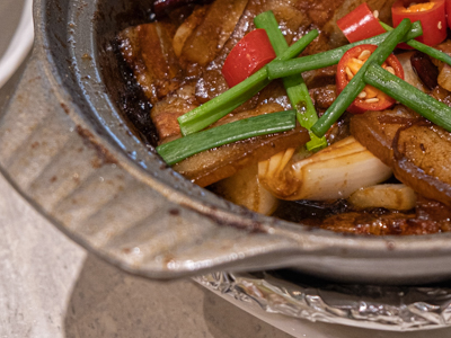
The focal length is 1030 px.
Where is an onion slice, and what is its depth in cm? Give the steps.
Location: (323, 172)
Endpoints: (259, 178), (387, 166)
Size in the image = sqrt((387 - 259)^2 + (178 - 166)^2) = 129 px
Physical size ≈ 3.9 cm
Depth = focal length * physical size / size in the image = 1030 * 3.9 / 129 = 31.1 cm
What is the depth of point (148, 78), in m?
0.347
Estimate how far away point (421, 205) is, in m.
0.316
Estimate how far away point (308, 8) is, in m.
0.356
